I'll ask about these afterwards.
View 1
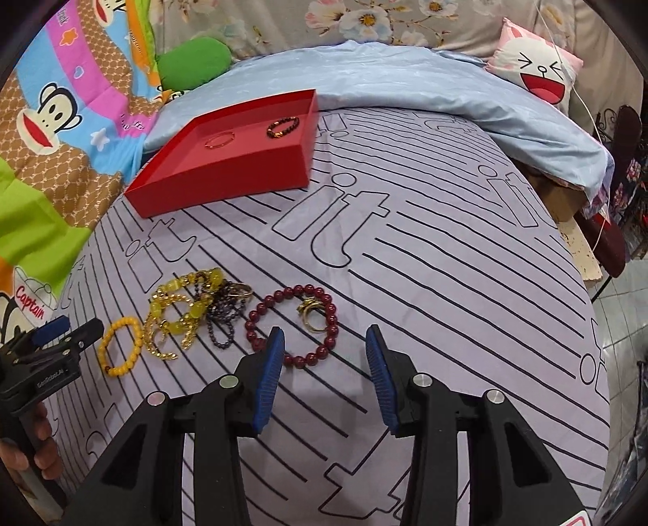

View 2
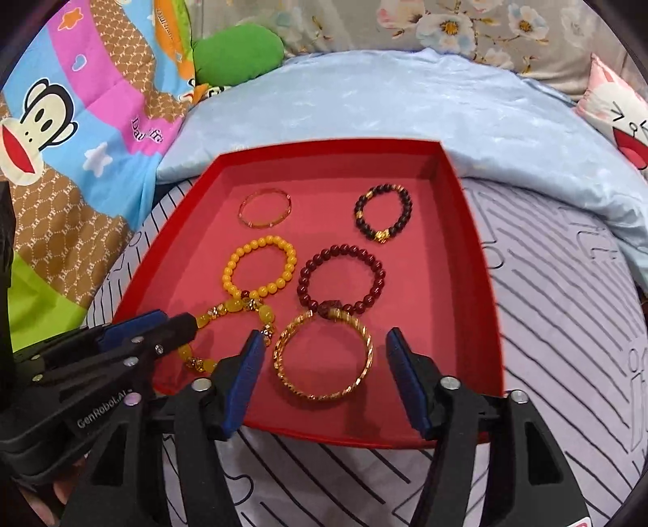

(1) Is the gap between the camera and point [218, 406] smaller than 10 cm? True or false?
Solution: true
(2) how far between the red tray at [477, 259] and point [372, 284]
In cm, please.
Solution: 7.6 cm
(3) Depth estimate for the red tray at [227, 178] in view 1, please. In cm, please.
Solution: 23.1 cm
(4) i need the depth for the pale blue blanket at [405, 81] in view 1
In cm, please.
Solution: 39.3 cm
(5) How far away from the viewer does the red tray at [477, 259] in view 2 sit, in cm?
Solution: 12.5 cm
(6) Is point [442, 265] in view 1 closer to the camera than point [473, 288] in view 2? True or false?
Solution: false
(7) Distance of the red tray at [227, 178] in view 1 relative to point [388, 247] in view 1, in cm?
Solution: 17.3 cm
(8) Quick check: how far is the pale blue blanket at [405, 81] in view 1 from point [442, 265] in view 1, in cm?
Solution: 45.7 cm
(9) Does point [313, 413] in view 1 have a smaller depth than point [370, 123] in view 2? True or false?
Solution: true
